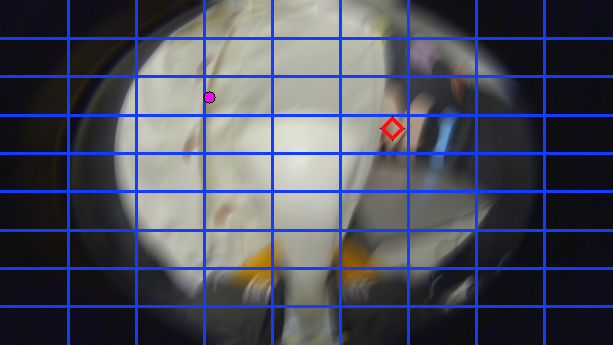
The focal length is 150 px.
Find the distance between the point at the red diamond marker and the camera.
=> About 487 mm
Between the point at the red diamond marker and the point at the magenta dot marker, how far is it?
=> About 567 mm
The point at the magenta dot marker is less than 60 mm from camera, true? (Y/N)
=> N
